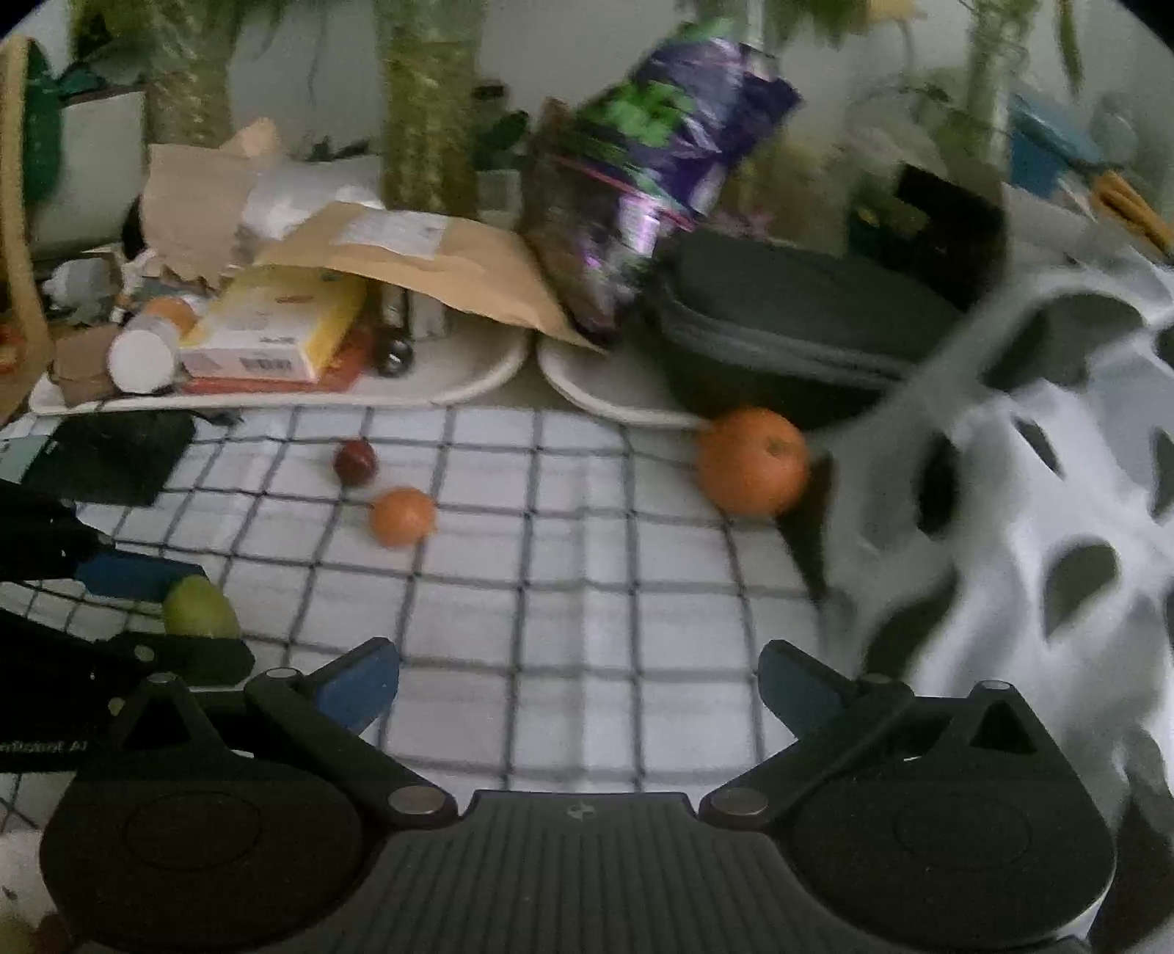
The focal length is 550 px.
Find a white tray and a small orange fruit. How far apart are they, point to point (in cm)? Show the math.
White tray: at (483, 352), depth ≈ 31.2 cm
Small orange fruit: at (752, 455), depth ≈ 22.4 cm
Gap in the image plane ≈ 14.8 cm
Depth gap = 31.2 − 22.4 = 8.8 cm
Total distance = √(gap in the image plane² + depth gap²) = √(14.8² + 8.8²) = 17.2 cm
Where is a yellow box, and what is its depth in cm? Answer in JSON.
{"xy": [279, 323], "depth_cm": 28.4}
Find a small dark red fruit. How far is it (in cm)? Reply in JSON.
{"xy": [356, 461], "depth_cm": 24.1}
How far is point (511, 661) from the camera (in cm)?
19.8
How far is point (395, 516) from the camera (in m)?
0.219
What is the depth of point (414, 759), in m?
0.170
